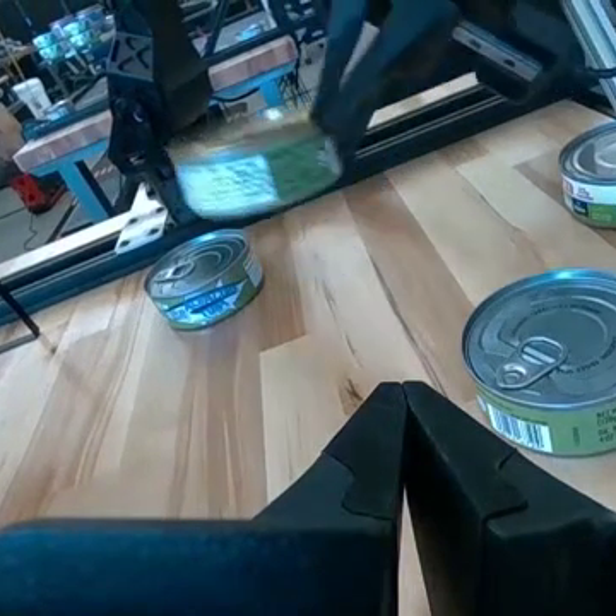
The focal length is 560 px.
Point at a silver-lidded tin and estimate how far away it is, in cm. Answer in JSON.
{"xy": [202, 283], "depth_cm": 39.2}
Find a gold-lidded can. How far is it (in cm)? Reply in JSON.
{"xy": [259, 163], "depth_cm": 26.0}
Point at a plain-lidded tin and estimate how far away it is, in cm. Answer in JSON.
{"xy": [570, 332], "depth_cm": 23.5}
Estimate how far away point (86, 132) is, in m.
1.394
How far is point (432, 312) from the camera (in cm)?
32.8
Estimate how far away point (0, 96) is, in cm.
433.7
